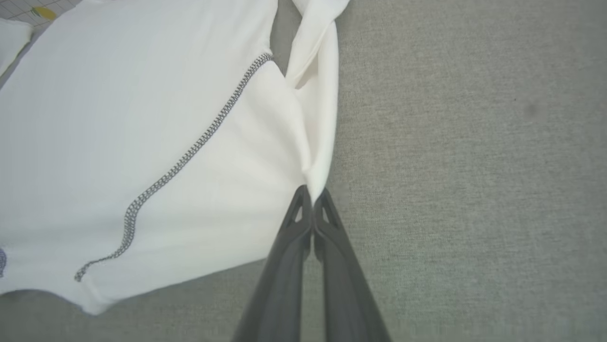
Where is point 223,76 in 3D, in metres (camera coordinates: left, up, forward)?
(0.069, 0.080, 0.200)

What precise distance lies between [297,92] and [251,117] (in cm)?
4.0

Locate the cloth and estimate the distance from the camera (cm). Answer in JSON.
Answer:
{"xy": [189, 142], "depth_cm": 18.7}

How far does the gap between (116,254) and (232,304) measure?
0.099 meters

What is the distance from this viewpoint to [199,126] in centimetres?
19.0

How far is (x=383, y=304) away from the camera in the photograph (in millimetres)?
133

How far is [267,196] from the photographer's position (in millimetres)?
158

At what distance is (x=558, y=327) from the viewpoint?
0.394 ft

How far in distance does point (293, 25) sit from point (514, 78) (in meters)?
0.184

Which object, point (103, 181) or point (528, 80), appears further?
point (103, 181)

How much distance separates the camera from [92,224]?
6.92 inches

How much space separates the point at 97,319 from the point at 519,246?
282 millimetres

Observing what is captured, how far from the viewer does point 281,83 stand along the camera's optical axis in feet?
0.577

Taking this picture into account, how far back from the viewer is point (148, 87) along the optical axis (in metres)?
0.208

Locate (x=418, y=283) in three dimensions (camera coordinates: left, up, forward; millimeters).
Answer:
(-67, -66, 135)

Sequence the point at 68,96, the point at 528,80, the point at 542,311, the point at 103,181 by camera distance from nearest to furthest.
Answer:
the point at 542,311 → the point at 528,80 → the point at 103,181 → the point at 68,96

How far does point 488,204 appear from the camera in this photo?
0.472ft
